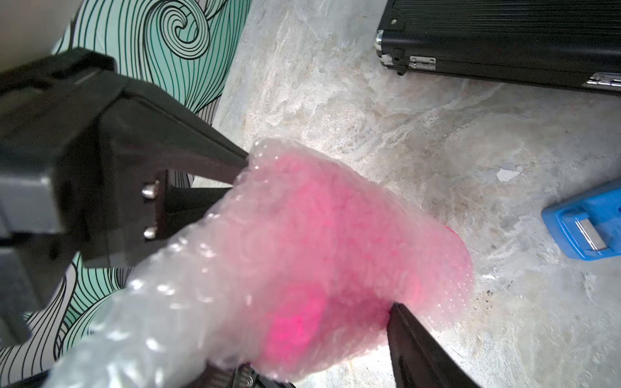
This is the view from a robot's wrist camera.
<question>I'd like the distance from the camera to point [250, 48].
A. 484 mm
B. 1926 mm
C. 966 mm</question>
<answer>A.</answer>
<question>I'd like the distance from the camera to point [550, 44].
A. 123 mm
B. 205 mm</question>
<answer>B.</answer>
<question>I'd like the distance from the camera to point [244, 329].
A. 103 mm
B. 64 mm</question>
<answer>B.</answer>
